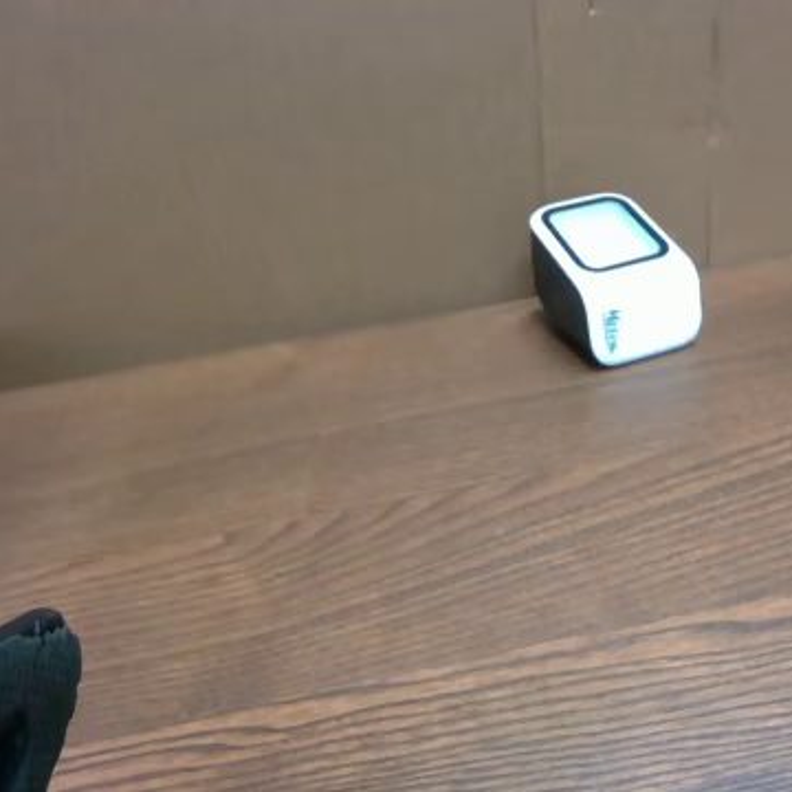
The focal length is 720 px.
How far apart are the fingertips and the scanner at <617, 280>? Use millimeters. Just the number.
423

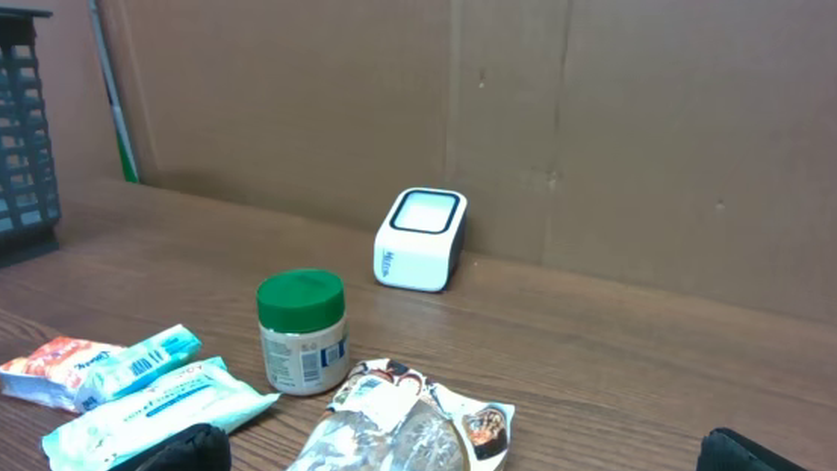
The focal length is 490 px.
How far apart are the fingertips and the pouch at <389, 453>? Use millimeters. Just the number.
234

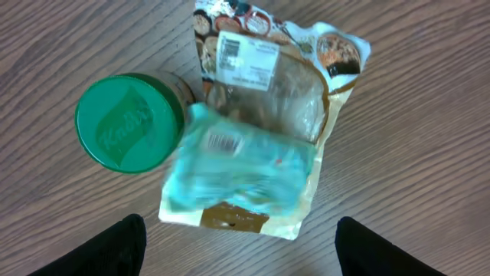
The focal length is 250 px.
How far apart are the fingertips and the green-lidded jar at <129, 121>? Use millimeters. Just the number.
107

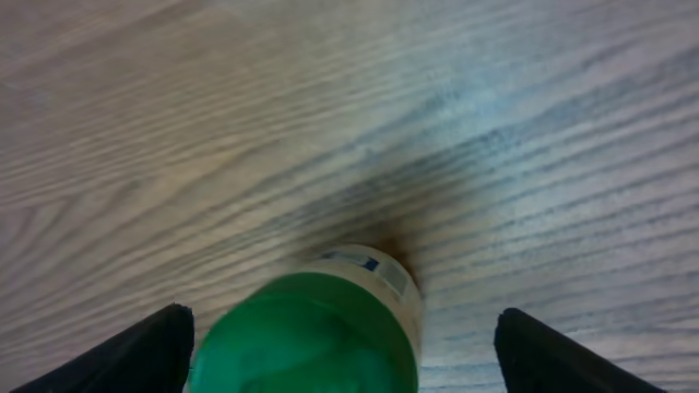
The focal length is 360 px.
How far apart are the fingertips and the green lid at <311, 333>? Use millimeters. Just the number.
10

